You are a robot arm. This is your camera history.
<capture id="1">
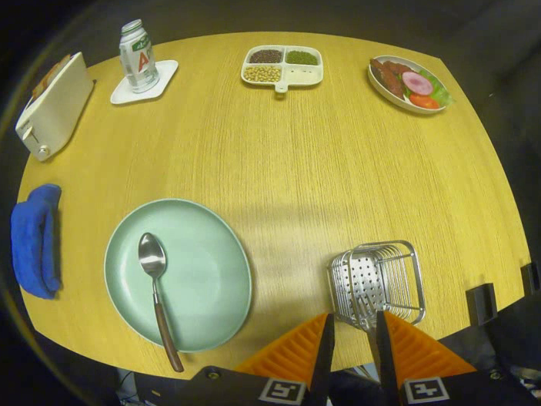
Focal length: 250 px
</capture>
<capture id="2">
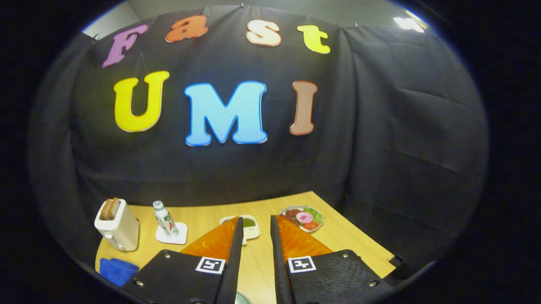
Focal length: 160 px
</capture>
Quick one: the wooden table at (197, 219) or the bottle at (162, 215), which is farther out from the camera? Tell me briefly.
That would be the wooden table.

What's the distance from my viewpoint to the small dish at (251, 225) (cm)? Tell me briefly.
Approximately 58.7 centimetres.

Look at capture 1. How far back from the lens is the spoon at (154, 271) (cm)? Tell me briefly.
28.8 centimetres or so.

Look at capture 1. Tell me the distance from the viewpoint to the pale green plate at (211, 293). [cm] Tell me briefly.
28.8 centimetres from the camera.

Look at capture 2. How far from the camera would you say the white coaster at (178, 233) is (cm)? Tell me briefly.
Around 43.9 centimetres.

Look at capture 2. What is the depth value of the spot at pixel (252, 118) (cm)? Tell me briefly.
It's 62.7 centimetres away.

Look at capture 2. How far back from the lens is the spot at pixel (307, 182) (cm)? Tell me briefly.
The spot at pixel (307, 182) sits about 86.8 centimetres away.

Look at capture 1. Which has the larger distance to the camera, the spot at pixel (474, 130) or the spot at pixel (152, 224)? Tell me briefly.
Farther: the spot at pixel (474, 130)

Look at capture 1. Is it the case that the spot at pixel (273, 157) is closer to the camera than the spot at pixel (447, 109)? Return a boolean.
True

